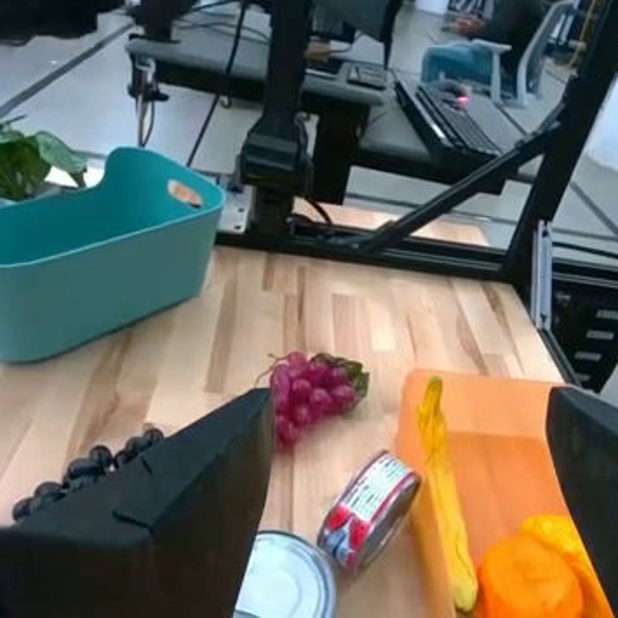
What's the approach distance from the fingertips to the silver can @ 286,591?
0.180 m

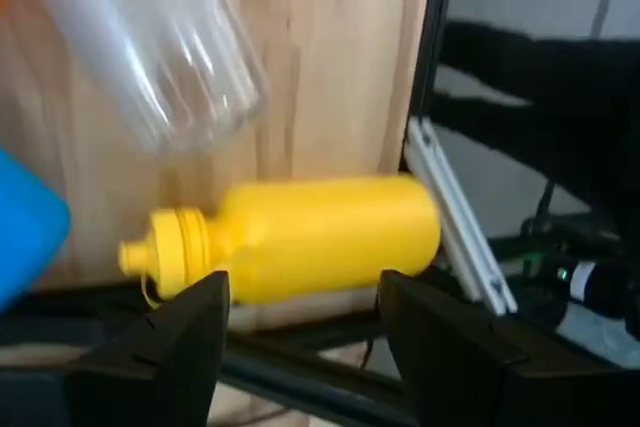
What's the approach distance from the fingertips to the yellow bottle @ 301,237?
0.102 m

